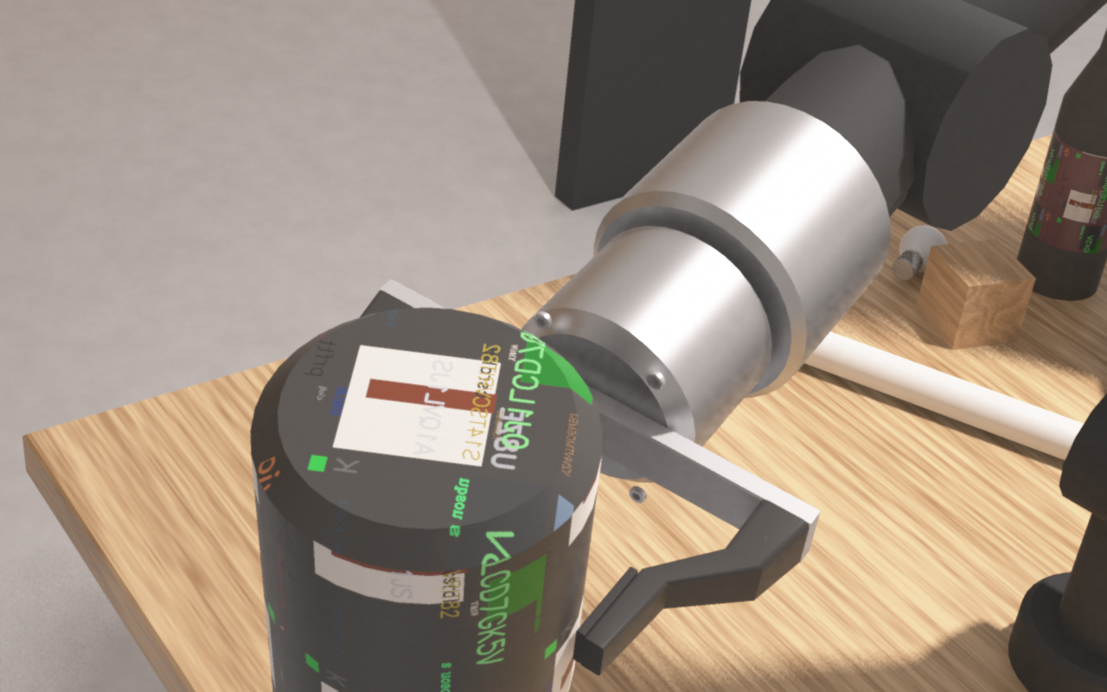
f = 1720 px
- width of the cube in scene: 7.8 centimetres
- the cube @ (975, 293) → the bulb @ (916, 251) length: 8.6 centimetres
